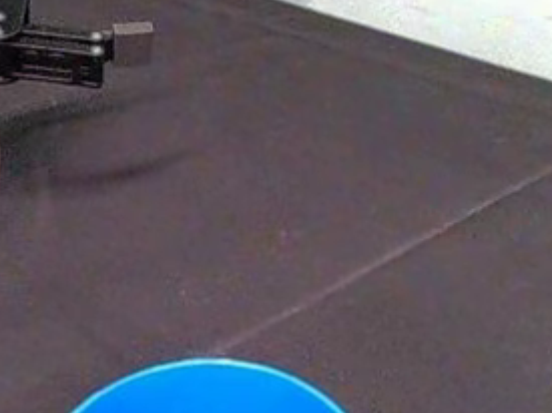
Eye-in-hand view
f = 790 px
**Question:** Tell me how far into the scene pixel (450, 239) sits, measured from the camera. Measure in centimeters.
**Answer:** 36.8

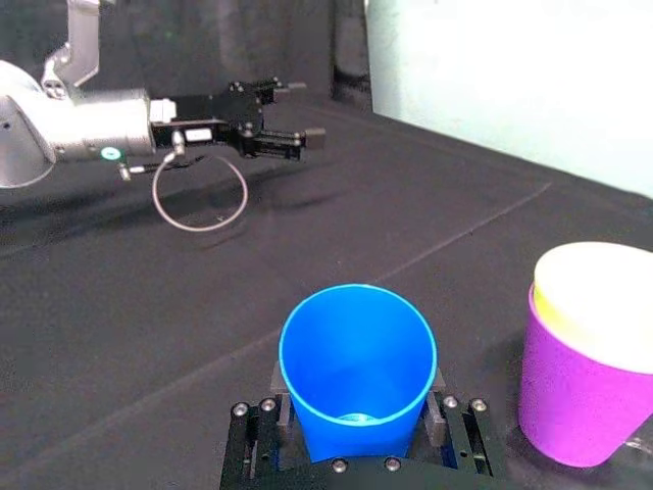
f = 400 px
**Question:** Tell me how far into the scene pixel (220, 382) sits, measured from the camera. Measure in centimeters.
**Answer:** 24.9

